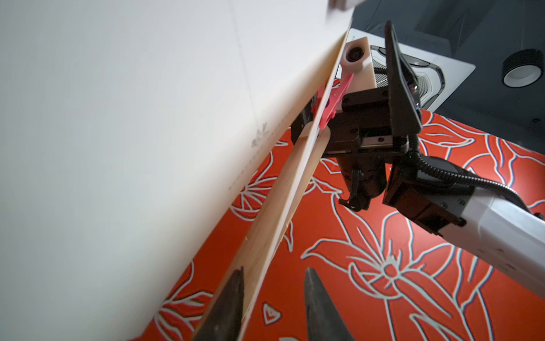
distance between pixel (491, 256) and pixel (489, 302) (centimeters)	37.1
distance between pixel (181, 312) and pixel (361, 294) (centimeters)	39.3
distance between pixel (440, 140) and pixel (311, 214) (centimeters)	43.7
depth at pixel (361, 294) (centimeters)	43.5
farthest of pixel (491, 256) and pixel (489, 302)	pixel (489, 302)
pixel (311, 214) depth (centimeters)	50.4
